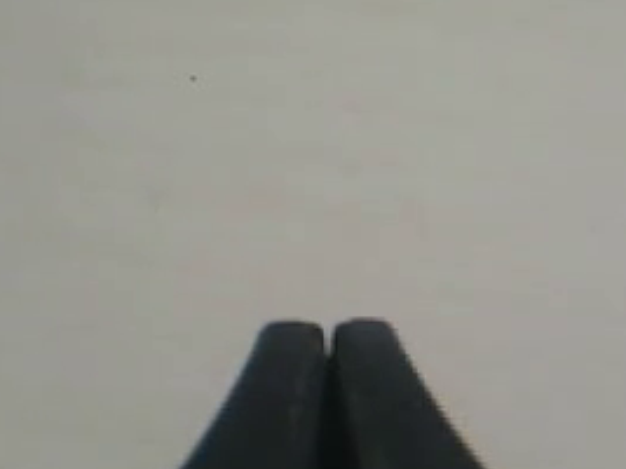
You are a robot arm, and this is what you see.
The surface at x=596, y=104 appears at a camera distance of 19 inches.
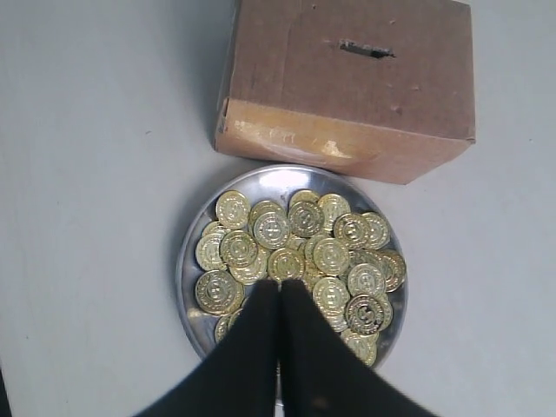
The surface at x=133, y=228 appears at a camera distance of 14 inches.
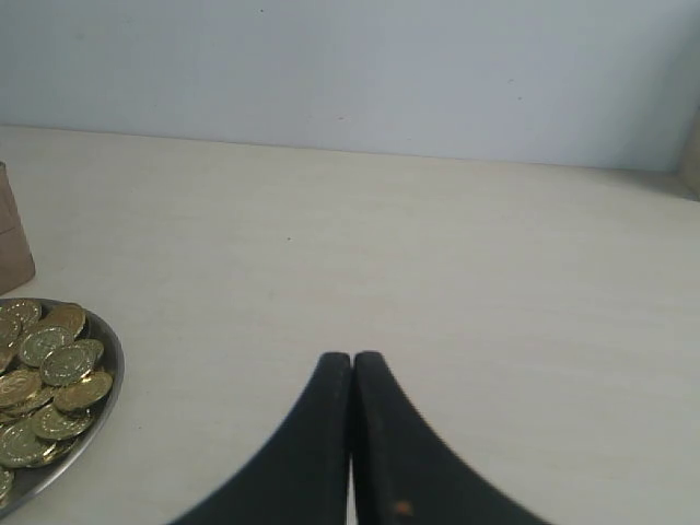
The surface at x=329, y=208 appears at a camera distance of 21 inches.
